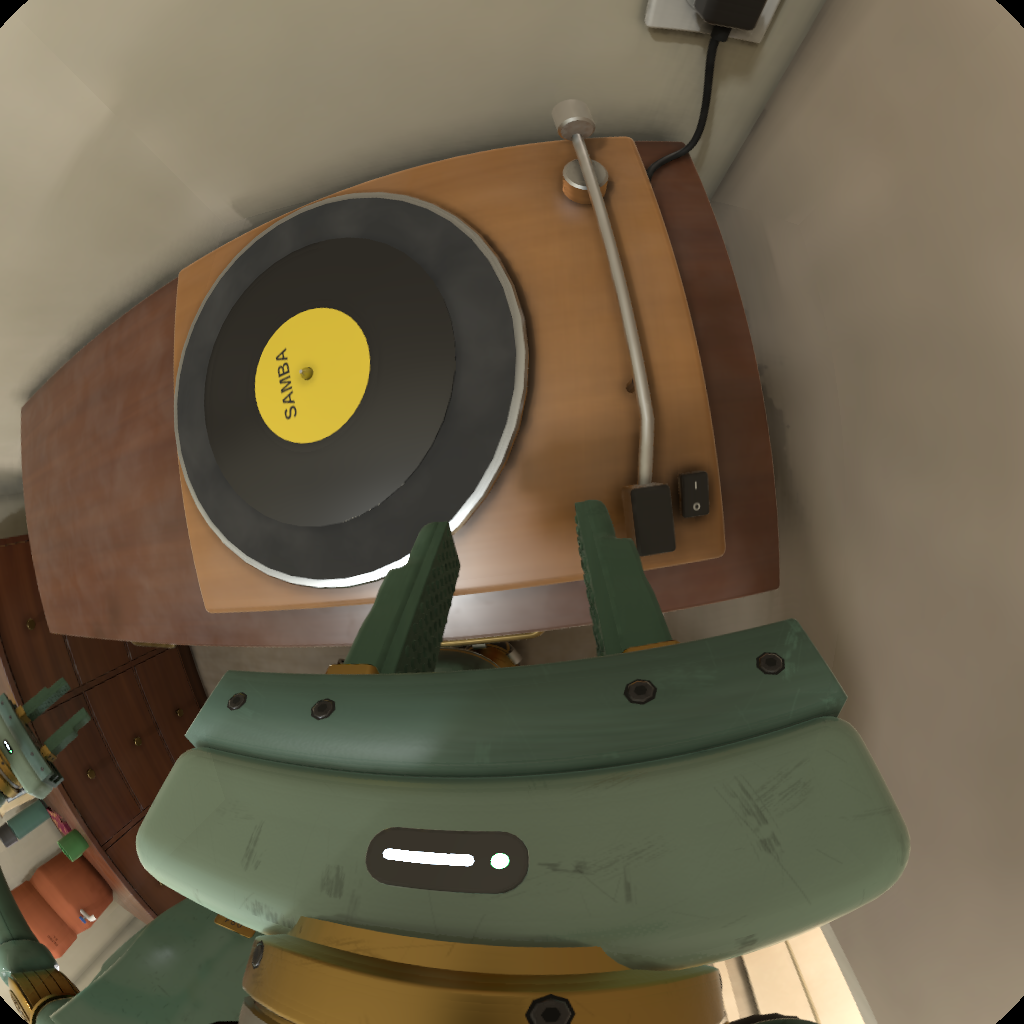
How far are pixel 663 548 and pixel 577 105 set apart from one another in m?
0.245

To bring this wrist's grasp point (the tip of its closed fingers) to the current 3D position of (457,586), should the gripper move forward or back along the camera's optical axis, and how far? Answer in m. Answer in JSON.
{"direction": "forward", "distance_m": 0.080}

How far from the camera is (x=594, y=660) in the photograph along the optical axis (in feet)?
0.205

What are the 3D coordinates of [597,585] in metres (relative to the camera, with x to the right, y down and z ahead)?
(0.021, 0.018, 0.101)

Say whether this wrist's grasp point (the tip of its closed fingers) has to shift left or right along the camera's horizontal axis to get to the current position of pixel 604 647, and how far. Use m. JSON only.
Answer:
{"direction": "right", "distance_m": 0.018}

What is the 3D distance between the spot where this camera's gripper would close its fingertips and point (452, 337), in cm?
11.6

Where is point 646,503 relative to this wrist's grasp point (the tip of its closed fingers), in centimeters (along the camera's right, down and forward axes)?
(5.6, -1.2, 2.2)

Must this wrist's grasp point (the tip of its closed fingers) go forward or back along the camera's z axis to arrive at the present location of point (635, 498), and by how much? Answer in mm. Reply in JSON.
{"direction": "forward", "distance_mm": 22}

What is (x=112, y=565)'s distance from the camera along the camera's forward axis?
0.334 meters

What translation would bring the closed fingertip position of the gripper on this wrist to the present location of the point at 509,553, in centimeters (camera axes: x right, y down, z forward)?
(-0.2, 1.4, 7.6)

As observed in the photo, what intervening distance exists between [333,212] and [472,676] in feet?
0.907

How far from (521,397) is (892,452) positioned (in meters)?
0.249

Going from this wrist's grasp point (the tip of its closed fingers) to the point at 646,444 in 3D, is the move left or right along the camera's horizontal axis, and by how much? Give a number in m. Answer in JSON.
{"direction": "right", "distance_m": 0.061}

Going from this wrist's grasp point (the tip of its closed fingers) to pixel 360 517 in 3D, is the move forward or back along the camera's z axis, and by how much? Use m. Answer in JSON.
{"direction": "forward", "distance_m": 0.068}

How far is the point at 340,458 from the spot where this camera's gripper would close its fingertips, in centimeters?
12.0

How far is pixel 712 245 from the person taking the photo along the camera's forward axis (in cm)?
25.2

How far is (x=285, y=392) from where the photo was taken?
216 mm

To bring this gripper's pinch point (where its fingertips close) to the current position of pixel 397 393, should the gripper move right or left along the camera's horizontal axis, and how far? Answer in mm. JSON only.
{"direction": "left", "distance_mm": 61}

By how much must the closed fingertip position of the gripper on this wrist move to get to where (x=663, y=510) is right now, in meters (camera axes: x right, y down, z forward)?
(0.064, -0.009, 0.022)

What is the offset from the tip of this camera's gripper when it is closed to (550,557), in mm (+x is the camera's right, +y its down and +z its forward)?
(19, 16, 74)
